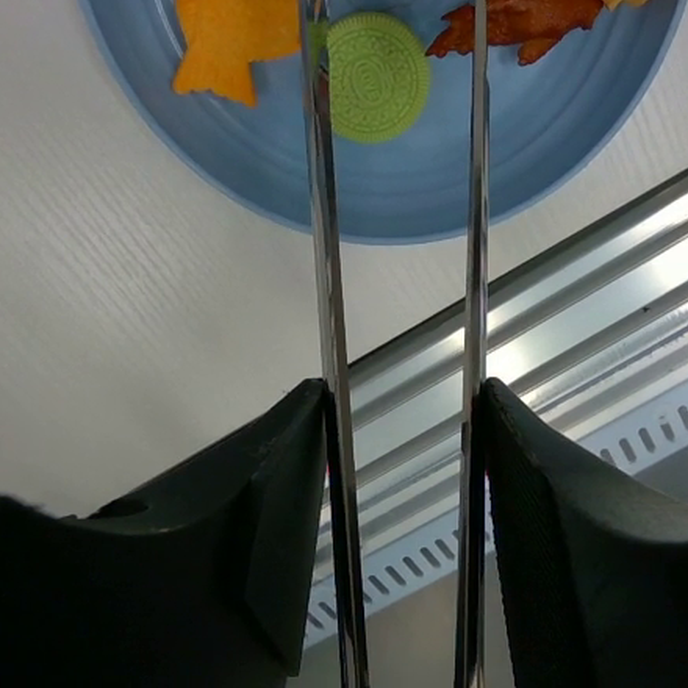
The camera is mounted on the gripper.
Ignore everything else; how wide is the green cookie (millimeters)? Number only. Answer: 36
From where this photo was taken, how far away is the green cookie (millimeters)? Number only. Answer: 218
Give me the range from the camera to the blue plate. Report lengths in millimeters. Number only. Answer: 240
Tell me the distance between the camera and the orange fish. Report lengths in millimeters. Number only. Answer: 199
